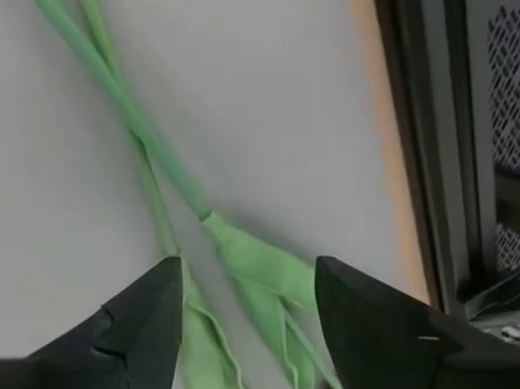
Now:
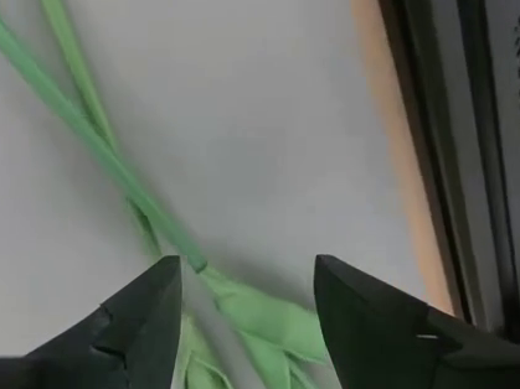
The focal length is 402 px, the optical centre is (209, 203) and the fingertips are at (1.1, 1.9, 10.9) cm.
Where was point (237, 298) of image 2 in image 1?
[238, 244]
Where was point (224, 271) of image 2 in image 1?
[226, 219]
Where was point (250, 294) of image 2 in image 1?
[249, 241]
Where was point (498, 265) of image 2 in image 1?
[466, 227]
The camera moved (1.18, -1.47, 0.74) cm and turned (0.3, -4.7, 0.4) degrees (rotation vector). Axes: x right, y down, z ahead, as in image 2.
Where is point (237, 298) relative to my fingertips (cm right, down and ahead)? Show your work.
In image 1: (238, 244)
Lens distortion: small
Corrected for the turn = (238, 244) rotated by (-0.3, 4.7, -0.4) degrees = (272, 246)
Shift in y = 246 - 298 = -52 px
Pixels from centre = 246 - 203 = 43 px
Depth = (focal length * move down - pixels from centre * move ahead) / shift = (402 * (-1.47) - 43 * 0.74) / (-52) = (-590.94 - 31.82) / (-52) = -622.76 / (-52) = 12.0 cm
Right of the camera = (x - centre x) * depth / focal length = (237 - 209) * 12.0 / 402 = 0.8 cm
Down from the camera = (y - centre y) * depth / focal length = (298 - 203) * 12.0 / 402 = 2.8 cm
Offset = (right, down, depth) - fingertips = (0.8, 2.8, 12.0) - (1.1, 1.9, 10.9) = (-0.3, 0.9, 1.1) cm
If I closed now, would that point be between the fingertips? maybe
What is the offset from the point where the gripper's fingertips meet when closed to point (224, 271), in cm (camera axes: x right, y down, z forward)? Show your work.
In image 1: (226, 219)
Lens distortion: small
Corrected for the turn = (226, 219) rotated by (-0.3, 4.7, -0.4) degrees = (259, 221)
Shift in y = 221 - 271 = -50 px
Pixels from centre = 221 - 203 = 18 px
Depth = (focal length * move down - pixels from centre * move ahead) / shift = (402 * (-1.47) - 18 * 0.74) / (-50) = (-590.94 - 13.32) / (-50) = -604.26 / (-50) = 12.1 cm
Right of the camera = (x - centre x) * depth / focal length = (224 - 209) * 12.1 / 402 = 0.5 cm
Down from the camera = (y - centre y) * depth / focal length = (271 - 203) * 12.1 / 402 = 2.0 cm
Offset = (right, down, depth) - fingertips = (0.5, 2.0, 12.1) - (1.1, 1.9, 10.9) = (-0.6, 0.1, 1.2) cm
If I closed now, would that point be between the fingertips? maybe
